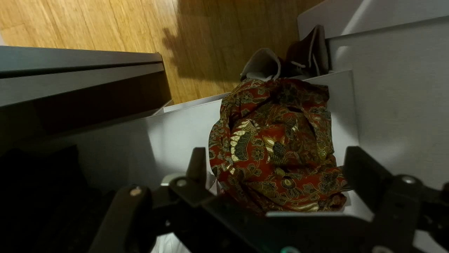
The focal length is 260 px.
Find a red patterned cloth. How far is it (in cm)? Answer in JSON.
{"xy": [276, 170], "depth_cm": 56.1}
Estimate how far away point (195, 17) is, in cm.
114.9
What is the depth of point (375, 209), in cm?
12.9
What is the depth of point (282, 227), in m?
0.089
